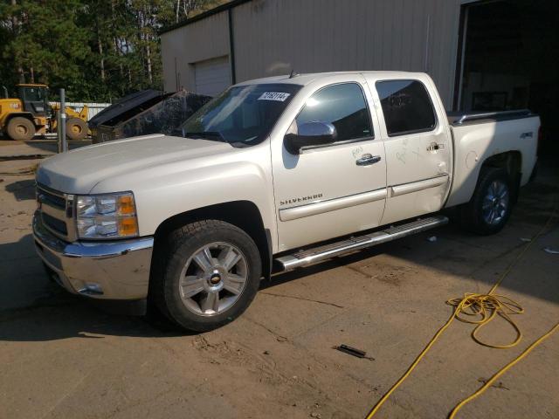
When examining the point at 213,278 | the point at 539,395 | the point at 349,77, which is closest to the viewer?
the point at 539,395

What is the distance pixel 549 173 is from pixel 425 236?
628cm

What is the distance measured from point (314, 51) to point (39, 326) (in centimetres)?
952

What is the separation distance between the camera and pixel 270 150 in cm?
378

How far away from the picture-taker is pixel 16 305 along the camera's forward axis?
4.20 metres

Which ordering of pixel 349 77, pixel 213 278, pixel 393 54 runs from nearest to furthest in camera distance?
pixel 213 278 < pixel 349 77 < pixel 393 54

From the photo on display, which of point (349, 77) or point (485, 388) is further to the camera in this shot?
point (349, 77)

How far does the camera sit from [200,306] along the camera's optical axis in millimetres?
3641

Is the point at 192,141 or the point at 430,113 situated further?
the point at 430,113

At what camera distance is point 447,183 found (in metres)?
5.20

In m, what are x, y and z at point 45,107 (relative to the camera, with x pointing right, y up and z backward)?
(-11.61, 5.06, -23.56)

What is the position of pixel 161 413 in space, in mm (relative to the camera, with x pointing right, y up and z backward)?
(-695, -1198, -2785)

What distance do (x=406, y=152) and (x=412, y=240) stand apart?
1.67 m

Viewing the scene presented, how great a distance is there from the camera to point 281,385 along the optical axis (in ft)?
10.0

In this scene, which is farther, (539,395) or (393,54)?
(393,54)

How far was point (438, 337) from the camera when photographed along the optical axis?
3604 mm

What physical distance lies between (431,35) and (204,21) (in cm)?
910

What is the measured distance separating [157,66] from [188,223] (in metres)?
41.5

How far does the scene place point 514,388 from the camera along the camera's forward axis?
2984 millimetres

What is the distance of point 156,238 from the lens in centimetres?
348

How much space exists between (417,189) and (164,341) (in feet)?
9.36

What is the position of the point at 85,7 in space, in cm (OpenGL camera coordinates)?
(-1538, 1600, -3750)

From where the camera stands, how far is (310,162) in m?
3.97
